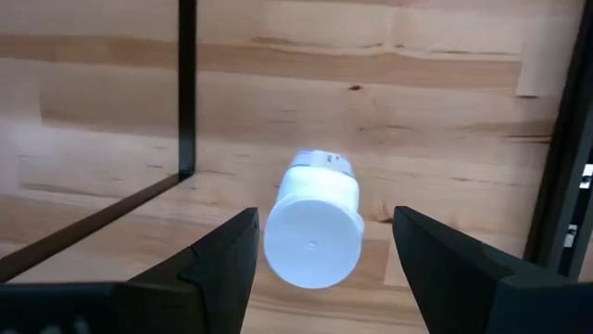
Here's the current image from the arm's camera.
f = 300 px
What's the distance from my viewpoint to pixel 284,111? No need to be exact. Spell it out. One hundred ninety-four millimetres
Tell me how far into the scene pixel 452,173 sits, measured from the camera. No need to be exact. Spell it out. One hundred ninety-one millimetres
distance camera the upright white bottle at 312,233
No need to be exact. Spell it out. One hundred nineteen millimetres
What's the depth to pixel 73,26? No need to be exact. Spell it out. One hundred ninety-five millimetres
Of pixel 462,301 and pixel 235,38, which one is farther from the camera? Pixel 235,38
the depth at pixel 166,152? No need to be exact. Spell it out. Two hundred six millimetres
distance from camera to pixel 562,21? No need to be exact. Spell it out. One hundred seventy millimetres
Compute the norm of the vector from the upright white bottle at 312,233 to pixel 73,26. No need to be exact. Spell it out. Two hundred nine millimetres
